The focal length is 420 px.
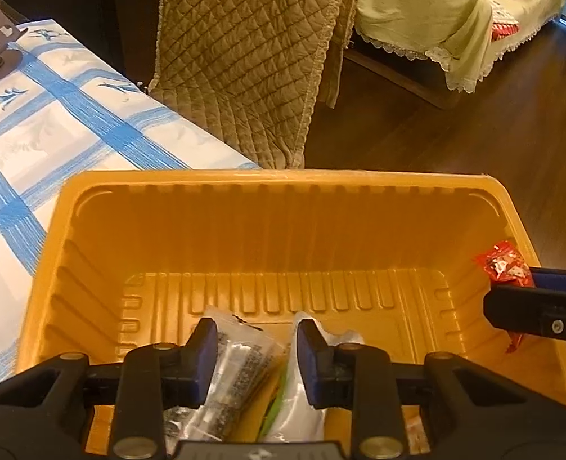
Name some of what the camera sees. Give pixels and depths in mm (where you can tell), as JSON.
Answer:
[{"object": "orange plastic tray", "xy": [270, 212], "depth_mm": 241}, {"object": "white-green packet", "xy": [297, 403]}, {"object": "clear silver snack packet", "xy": [230, 369]}]

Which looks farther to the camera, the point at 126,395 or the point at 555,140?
the point at 555,140

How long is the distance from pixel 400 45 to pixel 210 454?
1844 millimetres

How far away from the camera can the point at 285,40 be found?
0.683 m

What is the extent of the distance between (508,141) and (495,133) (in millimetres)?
73

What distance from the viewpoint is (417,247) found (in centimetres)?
27.2

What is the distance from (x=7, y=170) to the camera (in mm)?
304

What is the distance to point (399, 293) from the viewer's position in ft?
0.891

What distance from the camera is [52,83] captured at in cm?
37.8

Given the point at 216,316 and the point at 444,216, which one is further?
the point at 444,216

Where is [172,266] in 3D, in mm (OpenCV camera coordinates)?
(-70, 23, 260)

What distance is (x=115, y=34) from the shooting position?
3.097ft

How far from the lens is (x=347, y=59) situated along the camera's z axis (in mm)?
1892

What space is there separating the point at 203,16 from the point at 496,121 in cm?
155.7

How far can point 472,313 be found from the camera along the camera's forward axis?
9.86 inches

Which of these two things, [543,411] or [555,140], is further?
[555,140]

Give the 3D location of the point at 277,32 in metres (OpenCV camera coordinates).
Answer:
(-0.007, -0.347, 0.684)

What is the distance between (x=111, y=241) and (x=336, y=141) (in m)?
1.361
